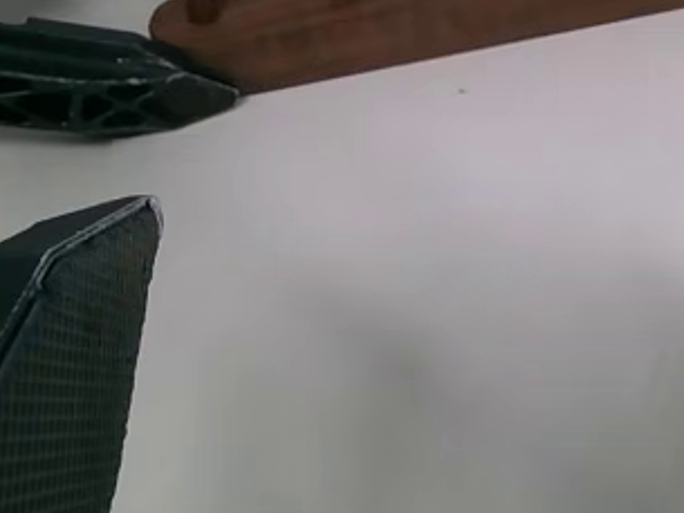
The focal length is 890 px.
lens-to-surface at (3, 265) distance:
0.078m.
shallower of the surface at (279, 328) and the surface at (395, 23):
The surface at (279, 328).
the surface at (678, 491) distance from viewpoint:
0.151m.
